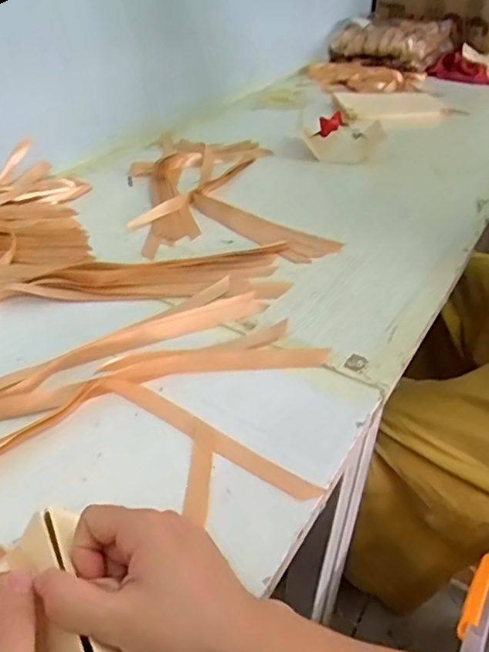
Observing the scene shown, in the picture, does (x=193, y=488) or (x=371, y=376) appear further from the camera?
(x=371, y=376)

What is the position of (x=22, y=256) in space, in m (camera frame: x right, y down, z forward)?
(-0.299, -0.094, 0.761)

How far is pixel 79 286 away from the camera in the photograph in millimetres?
702

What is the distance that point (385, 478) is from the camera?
912mm

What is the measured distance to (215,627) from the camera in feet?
1.10

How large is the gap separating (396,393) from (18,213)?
0.63 m

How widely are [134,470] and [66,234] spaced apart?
0.42m

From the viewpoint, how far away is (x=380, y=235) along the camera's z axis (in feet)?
3.08

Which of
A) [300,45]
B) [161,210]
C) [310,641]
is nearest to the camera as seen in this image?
[310,641]

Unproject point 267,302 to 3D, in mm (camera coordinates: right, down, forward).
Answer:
(29, -30, 702)

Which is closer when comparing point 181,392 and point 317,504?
point 317,504

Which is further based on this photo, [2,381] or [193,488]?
[2,381]

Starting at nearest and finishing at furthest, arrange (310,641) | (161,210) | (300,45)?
(310,641) → (161,210) → (300,45)

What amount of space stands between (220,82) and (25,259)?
93.6 centimetres

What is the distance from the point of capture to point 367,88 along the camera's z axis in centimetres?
137.7

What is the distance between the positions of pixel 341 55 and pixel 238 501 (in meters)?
1.42

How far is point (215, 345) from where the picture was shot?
634mm

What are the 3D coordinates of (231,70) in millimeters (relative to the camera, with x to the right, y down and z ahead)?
(-35, -672, 1464)

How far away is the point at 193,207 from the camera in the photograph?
34.98 inches

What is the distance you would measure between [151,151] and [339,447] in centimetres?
73.5

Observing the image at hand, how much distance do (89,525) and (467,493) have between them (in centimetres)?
66.0

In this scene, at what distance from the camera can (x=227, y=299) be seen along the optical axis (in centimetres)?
70.3

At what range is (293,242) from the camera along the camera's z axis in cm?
83.2
